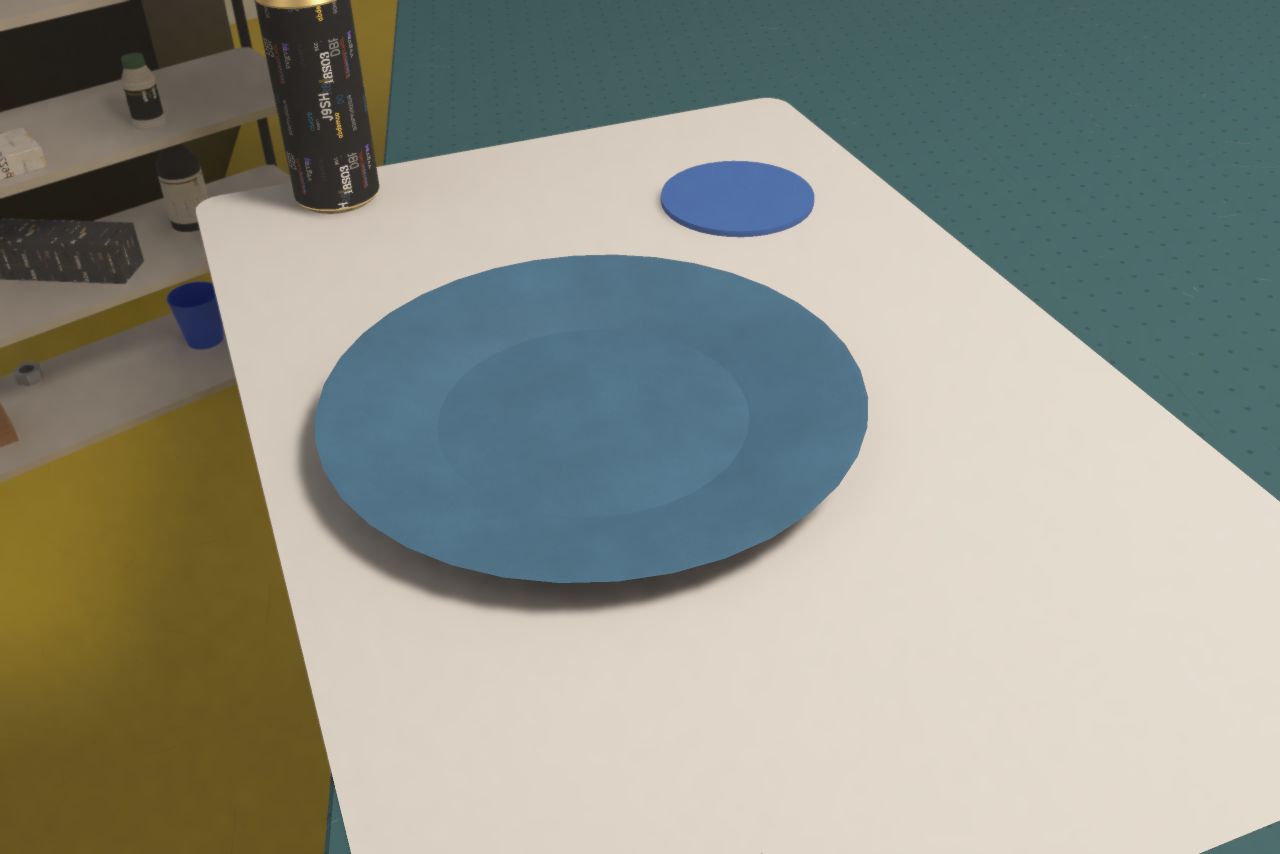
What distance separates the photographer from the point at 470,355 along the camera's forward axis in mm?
644

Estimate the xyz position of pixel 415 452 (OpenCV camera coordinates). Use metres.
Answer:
(-0.103, 0.012, 0.578)

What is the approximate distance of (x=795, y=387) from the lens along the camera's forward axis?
60.8cm

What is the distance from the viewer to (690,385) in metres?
0.623

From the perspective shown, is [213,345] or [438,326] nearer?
[438,326]

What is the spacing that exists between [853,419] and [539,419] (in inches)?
5.83

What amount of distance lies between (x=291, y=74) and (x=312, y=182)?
6.8 cm

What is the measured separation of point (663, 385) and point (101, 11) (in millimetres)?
1952

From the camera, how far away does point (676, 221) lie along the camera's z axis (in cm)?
76.5

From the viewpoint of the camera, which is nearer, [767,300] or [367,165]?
[767,300]

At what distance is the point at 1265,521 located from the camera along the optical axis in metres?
0.542

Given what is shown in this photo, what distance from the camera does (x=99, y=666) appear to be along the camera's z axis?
160.4 centimetres

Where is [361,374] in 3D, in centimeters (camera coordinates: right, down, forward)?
(-13.6, -2.6, 61.6)

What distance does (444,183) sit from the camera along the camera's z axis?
813 mm

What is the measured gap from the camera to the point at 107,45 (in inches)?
87.34

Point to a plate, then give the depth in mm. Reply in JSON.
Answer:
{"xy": [591, 418], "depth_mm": 603}

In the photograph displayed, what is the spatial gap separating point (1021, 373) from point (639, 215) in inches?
10.20

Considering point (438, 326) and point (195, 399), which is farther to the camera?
point (195, 399)
